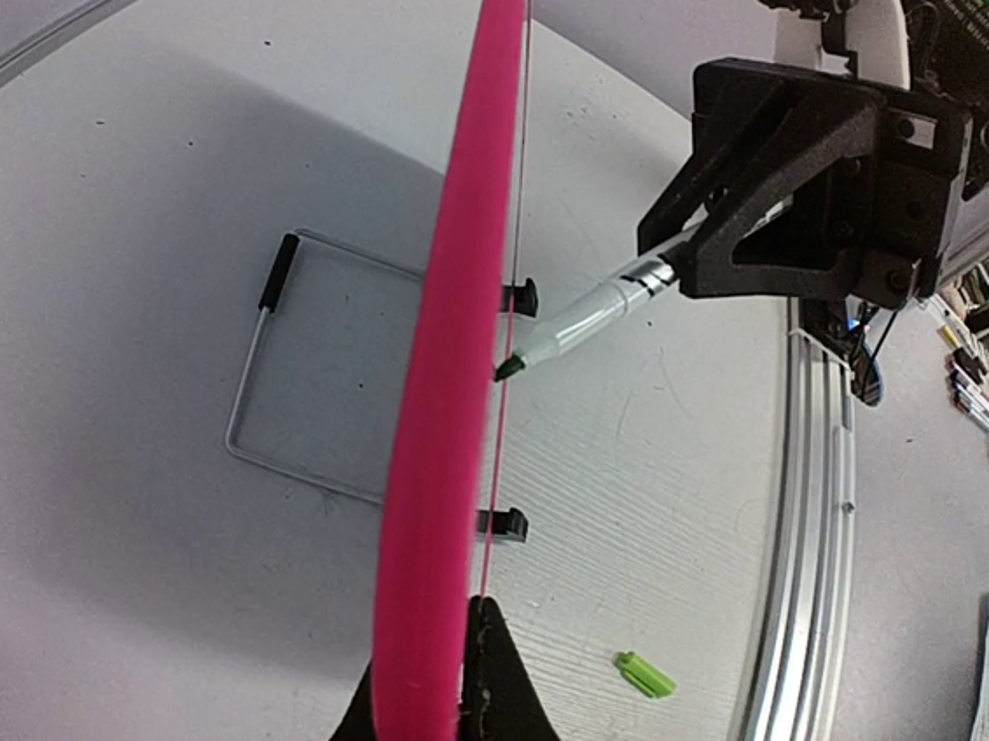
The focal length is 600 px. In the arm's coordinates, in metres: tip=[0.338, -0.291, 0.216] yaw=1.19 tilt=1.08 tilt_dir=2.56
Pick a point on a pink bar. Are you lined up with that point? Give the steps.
Pink bar: pixel (416, 619)
Going straight down, the gripper lands at: (304, 646)
Gap right in the picture ≈ -0.022 m, ignoring height (the point only appears right of the landing spot because of the viewpoint)
Gap up in the picture ≈ -0.005 m, ignoring height (the point only appears above the landing spot because of the viewpoint)
Picture right, in the arm's axes = (cos(yaw), sin(yaw)) = (cos(1.19), sin(1.19)) = (0.372, 0.928)
Picture up, in the arm's axes = (-sin(yaw), cos(yaw)) = (-0.928, 0.372)
Move = gap right × picture right + gap up × picture up = -0.022 × (0.372, 0.928) + (-0.005) × (-0.928, 0.372) = (-0.004, -0.022) m
Target = tip + move = (0.338, -0.291) + (-0.004, -0.022) = (0.334, -0.313) m
Length of the move = √((-0.004)² + (-0.022)²) = 0.022 m
Lined up (within 0.02 m)? 0.022 ≥ 0.02, so no
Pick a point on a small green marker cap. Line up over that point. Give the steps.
Small green marker cap: pixel (633, 668)
Going straight down, the gripper lands at: (304, 646)
Gap right in the picture ≈ 0.193 m
Gap up in the picture ≈ -0.015 m
Picture right, in the arm's axes = (cos(yaw), sin(yaw)) = (cos(1.19), sin(1.19)) = (0.372, 0.928)
Picture up, in the arm's axes = (-sin(yaw), cos(yaw)) = (-0.928, 0.372)
Move = gap right × picture right + gap up × picture up = 0.193 × (0.372, 0.928) + (-0.015) × (-0.928, 0.372) = (0.086, 0.174) m
Target = tip + move = (0.338, -0.291) + (0.086, 0.174) = (0.424, -0.117) m
Length of the move = √(0.086² + 0.174²) = 0.194 m
Lined up before moving (within 0.02 m)? 0.194 ≥ 0.02, so no
